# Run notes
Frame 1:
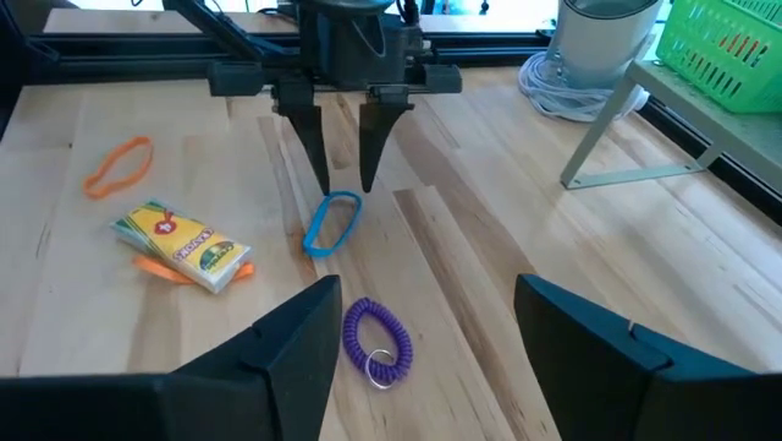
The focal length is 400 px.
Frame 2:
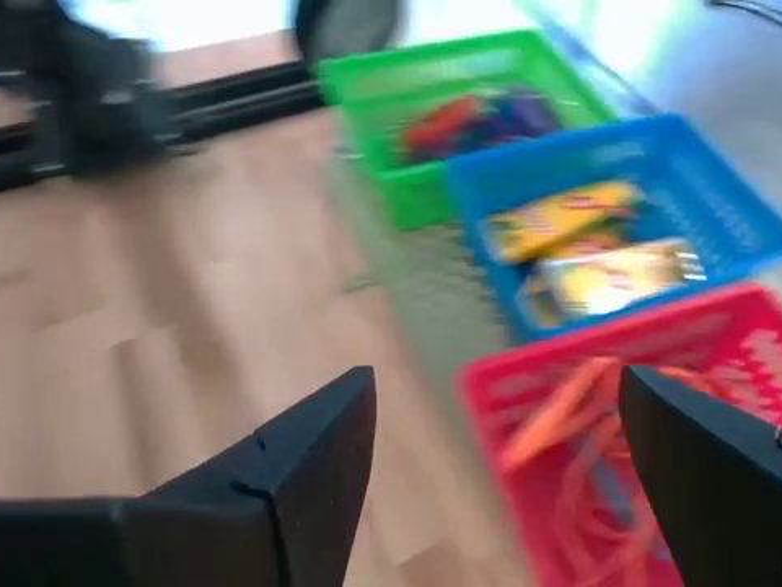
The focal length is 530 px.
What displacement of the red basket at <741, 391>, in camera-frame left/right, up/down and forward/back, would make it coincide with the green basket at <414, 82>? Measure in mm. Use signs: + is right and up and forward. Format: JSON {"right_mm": -163, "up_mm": 184, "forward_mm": 95}
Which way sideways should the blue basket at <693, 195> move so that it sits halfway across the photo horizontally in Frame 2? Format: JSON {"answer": "left"}
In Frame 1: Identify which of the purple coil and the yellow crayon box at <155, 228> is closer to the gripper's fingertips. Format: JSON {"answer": "purple coil"}
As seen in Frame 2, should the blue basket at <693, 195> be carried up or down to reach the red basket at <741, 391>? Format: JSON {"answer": "down"}
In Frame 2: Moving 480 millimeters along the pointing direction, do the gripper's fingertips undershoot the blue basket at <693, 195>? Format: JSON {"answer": false}
